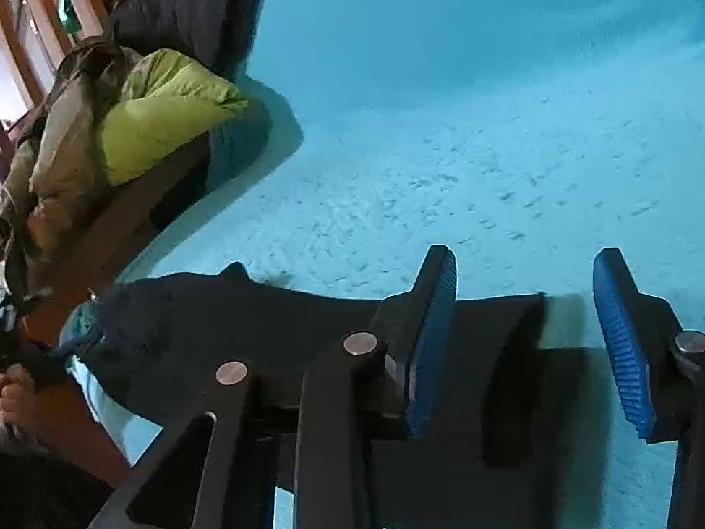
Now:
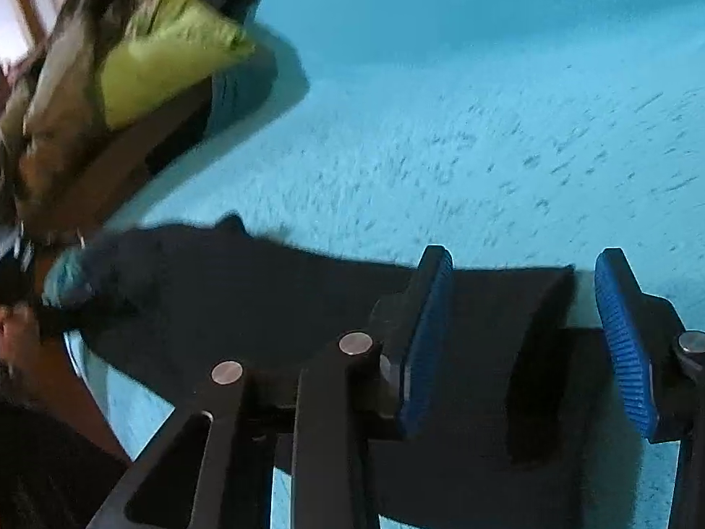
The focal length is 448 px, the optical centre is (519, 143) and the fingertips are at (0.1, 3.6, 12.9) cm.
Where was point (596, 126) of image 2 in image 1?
[568, 158]
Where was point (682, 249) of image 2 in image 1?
[654, 265]
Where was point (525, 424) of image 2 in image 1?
[500, 436]
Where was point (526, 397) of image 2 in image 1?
[502, 411]
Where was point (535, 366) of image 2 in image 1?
[510, 386]
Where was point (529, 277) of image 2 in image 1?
[505, 305]
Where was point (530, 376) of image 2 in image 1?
[505, 395]
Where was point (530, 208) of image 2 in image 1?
[507, 242]
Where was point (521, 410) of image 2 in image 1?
[497, 423]
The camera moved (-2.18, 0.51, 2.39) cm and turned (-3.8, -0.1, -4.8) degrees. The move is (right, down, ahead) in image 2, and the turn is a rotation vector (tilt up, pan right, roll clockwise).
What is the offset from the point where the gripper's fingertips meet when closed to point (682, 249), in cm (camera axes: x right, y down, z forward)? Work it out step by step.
In image 1: (654, 265)
Lens distortion: too large to triangulate
Estimated depth: about 24.4 cm
Right of the camera: about 9.5 cm
Down from the camera: about 6.2 cm
Offset = (right, down, depth) - fingertips = (9.5, 6.2, 24.4) - (0.1, 3.6, 12.9) = (9.4, 2.6, 11.5) cm
Would the fingertips close on that exact spot? no
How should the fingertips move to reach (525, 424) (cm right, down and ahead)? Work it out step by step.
In image 1: (500, 436)
Lens distortion: too large to triangulate
Estimated depth: about 17.5 cm
Right of the camera: about 0.2 cm
Down from the camera: about 12.8 cm
Offset = (right, down, depth) - fingertips = (0.2, 12.8, 17.5) - (0.1, 3.6, 12.9) = (0.1, 9.2, 4.6) cm
Would the fingertips close on that exact spot? no
